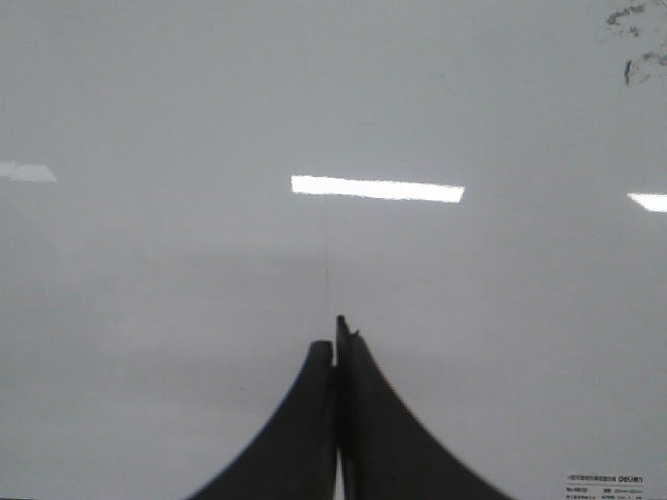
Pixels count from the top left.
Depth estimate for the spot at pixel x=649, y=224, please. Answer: About 29.3 centimetres.
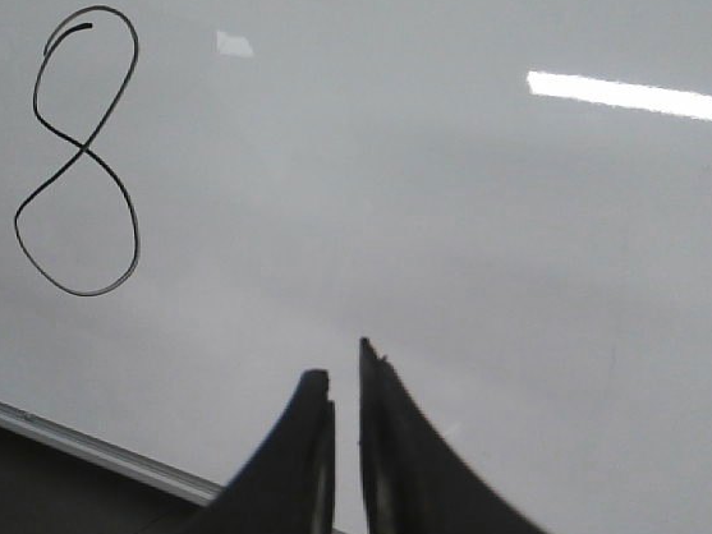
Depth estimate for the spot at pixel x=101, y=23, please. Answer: About 36.1 centimetres.
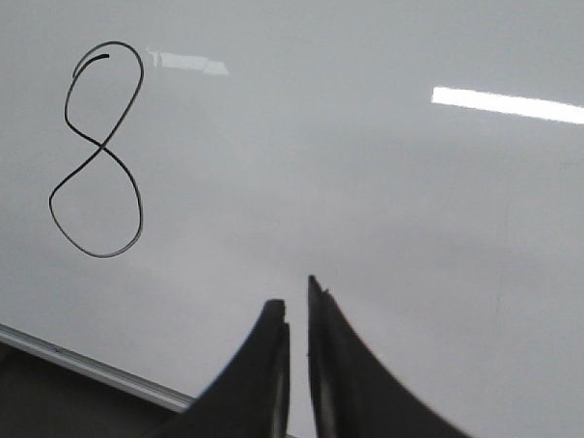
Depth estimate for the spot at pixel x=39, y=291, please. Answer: About 44.0 centimetres.
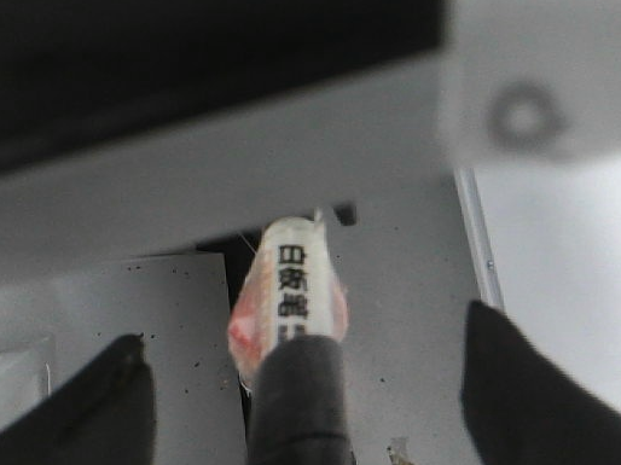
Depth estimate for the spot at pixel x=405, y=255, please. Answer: About 108.9 centimetres.
